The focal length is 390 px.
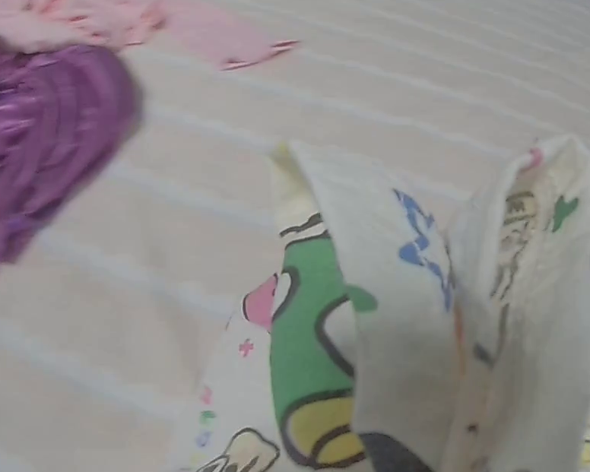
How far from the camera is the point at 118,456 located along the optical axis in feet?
0.765

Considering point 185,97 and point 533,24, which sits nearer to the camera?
point 185,97

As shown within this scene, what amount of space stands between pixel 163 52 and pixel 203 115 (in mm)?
126

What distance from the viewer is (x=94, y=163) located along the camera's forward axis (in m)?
0.350

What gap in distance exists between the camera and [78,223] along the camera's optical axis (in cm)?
32.1

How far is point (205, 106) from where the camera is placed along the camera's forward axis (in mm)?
393

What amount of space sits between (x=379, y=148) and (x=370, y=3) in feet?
1.039

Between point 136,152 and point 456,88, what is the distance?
1.168ft

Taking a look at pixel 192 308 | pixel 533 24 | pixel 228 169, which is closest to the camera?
pixel 192 308

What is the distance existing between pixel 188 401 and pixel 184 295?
0.242 feet

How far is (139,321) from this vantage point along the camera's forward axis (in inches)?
11.09

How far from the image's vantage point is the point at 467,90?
16.76 inches

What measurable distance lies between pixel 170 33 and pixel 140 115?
0.149 m

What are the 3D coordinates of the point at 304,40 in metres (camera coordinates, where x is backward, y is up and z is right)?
(-0.463, 0.239, 0.001)

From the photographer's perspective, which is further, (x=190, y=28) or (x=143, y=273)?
(x=190, y=28)

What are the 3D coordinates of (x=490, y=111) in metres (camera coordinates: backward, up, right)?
(-0.406, 0.147, 0.221)

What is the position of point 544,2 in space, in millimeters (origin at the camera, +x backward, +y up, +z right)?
(-634, 506, 502)

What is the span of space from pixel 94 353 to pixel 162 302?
0.058 meters

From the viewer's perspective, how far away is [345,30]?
0.484m

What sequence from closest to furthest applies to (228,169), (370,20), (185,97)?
(228,169) → (185,97) → (370,20)

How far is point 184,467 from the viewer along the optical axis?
234 millimetres

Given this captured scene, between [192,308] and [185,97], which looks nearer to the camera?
[192,308]

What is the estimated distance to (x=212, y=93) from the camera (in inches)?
15.88
